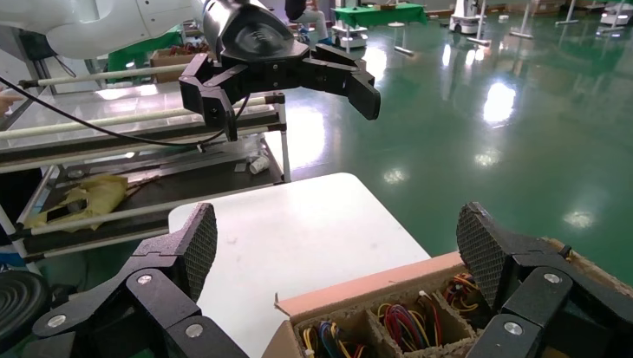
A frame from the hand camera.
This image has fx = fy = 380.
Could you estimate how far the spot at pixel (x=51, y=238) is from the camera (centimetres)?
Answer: 125.5
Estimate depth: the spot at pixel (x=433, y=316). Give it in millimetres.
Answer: 463
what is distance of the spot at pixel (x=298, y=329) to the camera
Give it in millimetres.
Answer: 414
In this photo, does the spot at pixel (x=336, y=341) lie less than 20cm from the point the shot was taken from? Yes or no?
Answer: no
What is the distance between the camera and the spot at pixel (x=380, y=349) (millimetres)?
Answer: 421
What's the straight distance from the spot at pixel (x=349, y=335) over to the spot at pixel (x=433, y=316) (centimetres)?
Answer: 10.6
